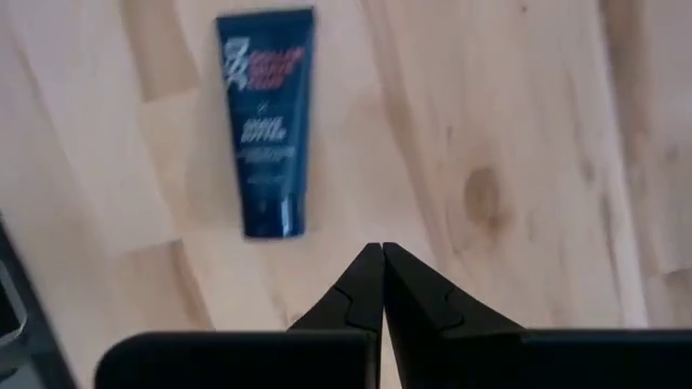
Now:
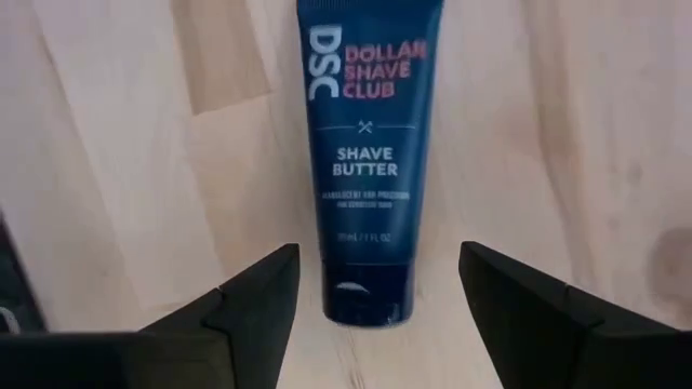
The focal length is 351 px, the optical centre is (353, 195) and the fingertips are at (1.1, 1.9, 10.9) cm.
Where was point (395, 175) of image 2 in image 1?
[285, 137]
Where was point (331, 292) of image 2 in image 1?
[246, 218]
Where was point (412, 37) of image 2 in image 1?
[295, 45]
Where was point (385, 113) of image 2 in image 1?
[277, 97]
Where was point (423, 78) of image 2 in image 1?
[302, 72]
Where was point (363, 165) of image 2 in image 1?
[263, 132]
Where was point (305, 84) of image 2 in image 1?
[223, 81]
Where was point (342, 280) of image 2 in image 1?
[252, 210]
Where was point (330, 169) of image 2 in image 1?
[241, 136]
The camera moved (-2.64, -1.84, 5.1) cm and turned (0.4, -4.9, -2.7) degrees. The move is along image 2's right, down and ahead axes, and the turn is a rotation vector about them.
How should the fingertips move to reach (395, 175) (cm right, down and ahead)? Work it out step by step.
Match in image 1: (285, 137)
Lens distortion: small
Corrected for the turn = (285, 137) rotated by (-0.4, 4.9, 2.7) degrees = (318, 138)
Parallax in x = 318 - 395 = -77 px
Pixels from centre = 318 - 353 = -35 px
Depth = (focal length · move right - pixels from centre · move ahead) / parallax = (351 · (-2.64) - (-35) · 5.1) / (-77) = (-926.64 - (-178.5)) / (-77) = -748.14 / (-77) = 9.7 cm
Right of the camera = (x - centre x) · depth / focal length = (395 - 353) · 9.7 / 351 = 1.2 cm
Down from the camera = (y - centre y) · depth / focal length = (175 - 195) · 9.7 / 351 = -0.6 cm
From the fingertips = (right, down, depth) - fingertips = (1.2, -0.6, 9.7) - (1.1, 1.9, 10.9) = (0.1, -2.5, -1.2) cm
Between the fingers? no
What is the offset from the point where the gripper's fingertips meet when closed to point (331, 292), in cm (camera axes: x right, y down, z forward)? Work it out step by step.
Match in image 1: (246, 218)
Lens distortion: small
Corrected for the turn = (246, 218) rotated by (-0.4, 4.9, 2.7) degrees = (277, 216)
Parallax in y = 216 - 292 = -76 px
Pixels from centre = 216 - 195 = 21 px
Depth = (focal length · move down - pixels from centre · move ahead) / parallax = (351 · (-1.84) - 21 · 5.1) / (-76) = (-645.84 - 107.1) / (-76) = -752.94 / (-76) = 9.9 cm
Right of the camera = (x - centre x) · depth / focal length = (331 - 353) · 9.9 / 351 = -0.6 cm
Down from the camera = (y - centre y) · depth / focal length = (292 - 195) · 9.9 / 351 = 2.7 cm
From the fingertips = (right, down, depth) - fingertips = (-0.6, 2.7, 9.9) - (1.1, 1.9, 10.9) = (-1.7, 0.8, -1.0) cm
Between the fingers? yes
